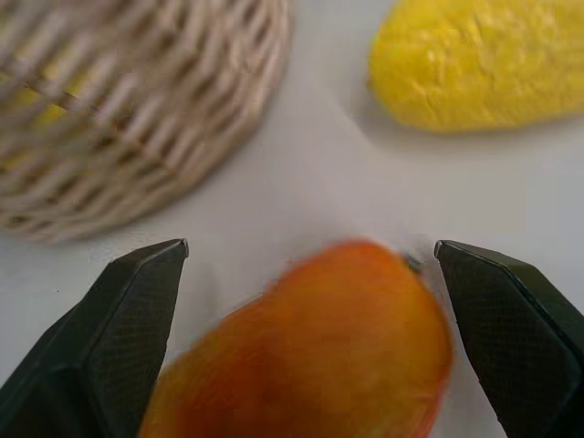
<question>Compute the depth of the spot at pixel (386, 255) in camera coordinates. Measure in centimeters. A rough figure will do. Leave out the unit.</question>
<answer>9</answer>
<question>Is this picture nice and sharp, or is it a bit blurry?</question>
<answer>It's rather blurry, with soft edges on the objects and the surface.</answer>
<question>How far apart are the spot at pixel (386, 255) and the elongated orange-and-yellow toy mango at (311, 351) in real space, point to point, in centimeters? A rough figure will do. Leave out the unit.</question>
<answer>3</answer>
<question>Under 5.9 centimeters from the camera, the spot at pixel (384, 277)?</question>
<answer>No</answer>
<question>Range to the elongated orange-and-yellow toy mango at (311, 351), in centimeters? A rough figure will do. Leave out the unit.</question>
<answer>8</answer>
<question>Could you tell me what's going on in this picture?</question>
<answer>A gripper's two dark fingers are on either side of an orange, mango-like object on a pale surface, with a woven basket and a bumpy yellow object nearby.</answer>
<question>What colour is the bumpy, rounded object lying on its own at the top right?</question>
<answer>Bright yellow</answer>
